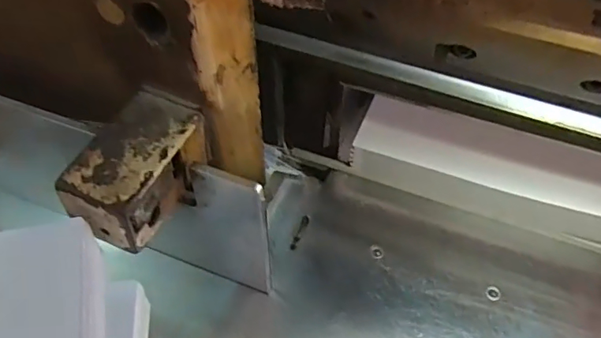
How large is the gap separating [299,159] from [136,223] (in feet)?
0.895

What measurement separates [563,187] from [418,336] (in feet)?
0.727

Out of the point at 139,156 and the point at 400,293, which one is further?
the point at 400,293

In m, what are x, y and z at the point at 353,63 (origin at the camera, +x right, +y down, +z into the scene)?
(0.050, -0.099, 0.489)

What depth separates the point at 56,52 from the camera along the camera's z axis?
1.416 feet

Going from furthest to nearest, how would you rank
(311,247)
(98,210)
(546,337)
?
(311,247), (546,337), (98,210)

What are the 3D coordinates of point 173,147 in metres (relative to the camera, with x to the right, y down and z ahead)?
(-0.093, -0.016, 0.380)

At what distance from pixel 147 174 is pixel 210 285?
0.658 ft

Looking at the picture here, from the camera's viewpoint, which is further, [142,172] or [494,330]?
[494,330]

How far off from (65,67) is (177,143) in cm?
14.3

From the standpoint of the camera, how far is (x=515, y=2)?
25.1 centimetres

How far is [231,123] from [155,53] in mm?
90

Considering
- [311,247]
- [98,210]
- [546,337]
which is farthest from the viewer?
[311,247]

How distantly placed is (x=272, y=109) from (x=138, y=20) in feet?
0.771

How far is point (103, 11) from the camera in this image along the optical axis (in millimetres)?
366

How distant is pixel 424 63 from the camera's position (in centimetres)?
44.6

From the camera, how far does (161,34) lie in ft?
1.189

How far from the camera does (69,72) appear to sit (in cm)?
44.6

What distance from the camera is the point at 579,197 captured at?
0.535 meters

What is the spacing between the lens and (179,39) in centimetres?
35.9

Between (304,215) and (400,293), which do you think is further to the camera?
(304,215)

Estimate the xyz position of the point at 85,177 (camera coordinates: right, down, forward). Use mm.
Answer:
(-146, 6, 355)

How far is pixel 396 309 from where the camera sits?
1.648 ft
